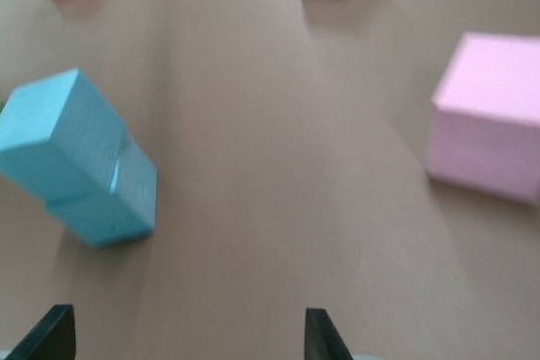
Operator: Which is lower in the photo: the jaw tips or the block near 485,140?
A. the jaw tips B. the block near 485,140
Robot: A.
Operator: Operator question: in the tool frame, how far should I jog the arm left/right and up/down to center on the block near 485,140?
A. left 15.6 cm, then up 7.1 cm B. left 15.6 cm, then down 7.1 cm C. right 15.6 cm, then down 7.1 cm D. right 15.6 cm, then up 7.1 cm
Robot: D.
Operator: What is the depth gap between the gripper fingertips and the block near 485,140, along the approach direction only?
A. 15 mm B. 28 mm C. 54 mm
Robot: C.
